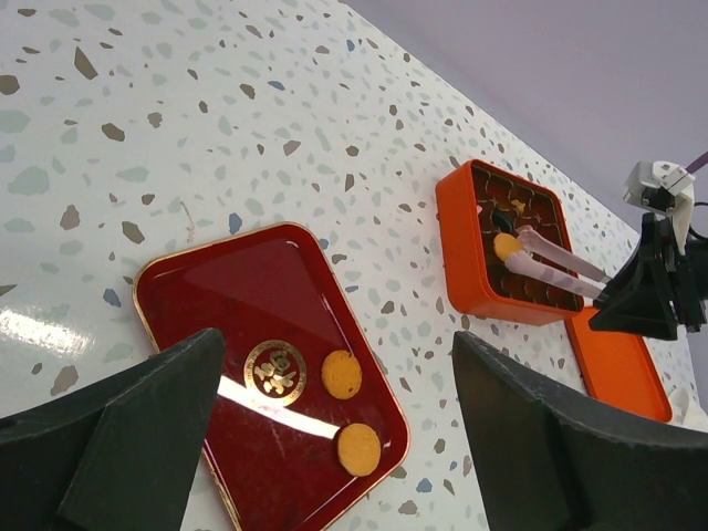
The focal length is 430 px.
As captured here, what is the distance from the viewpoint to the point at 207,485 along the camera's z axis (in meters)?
0.307

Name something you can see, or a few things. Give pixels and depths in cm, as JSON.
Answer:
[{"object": "dark red tray", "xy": [222, 300], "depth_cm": 36.0}, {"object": "box", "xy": [459, 249], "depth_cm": 50.1}, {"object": "orange cookie", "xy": [508, 247], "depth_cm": 47.3}]

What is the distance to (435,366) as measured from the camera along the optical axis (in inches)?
18.07

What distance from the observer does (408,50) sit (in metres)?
0.645

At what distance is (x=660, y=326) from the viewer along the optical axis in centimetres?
40.9

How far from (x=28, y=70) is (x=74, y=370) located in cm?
24.2

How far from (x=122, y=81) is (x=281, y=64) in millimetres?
178

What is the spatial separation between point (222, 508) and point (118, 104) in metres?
0.339

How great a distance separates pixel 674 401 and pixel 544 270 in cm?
45.7

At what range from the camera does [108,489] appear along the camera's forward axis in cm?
8.0

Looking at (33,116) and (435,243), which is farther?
(435,243)

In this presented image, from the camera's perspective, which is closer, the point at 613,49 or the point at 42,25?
the point at 42,25

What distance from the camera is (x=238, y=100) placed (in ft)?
1.446

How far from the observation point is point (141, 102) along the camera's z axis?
15.02 inches

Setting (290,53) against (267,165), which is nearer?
(267,165)

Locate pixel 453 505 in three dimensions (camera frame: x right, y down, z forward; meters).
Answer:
(0.089, 0.227, 0.412)

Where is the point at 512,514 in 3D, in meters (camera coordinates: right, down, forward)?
(0.033, 0.053, 0.092)

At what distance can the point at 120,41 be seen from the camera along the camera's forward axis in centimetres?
39.0
